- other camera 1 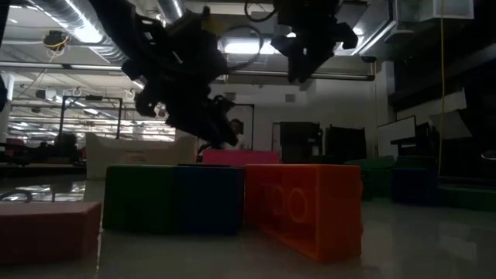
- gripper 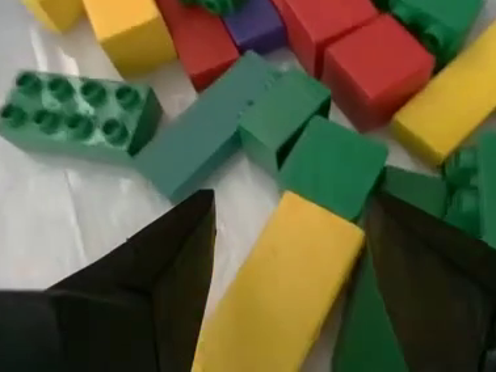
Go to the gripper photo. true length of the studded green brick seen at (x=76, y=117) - 6.6 centimetres
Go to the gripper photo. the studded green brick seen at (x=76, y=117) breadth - 3.4 centimetres
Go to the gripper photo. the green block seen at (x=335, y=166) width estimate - 3.0 centimetres
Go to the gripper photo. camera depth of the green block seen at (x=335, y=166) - 14.5 centimetres
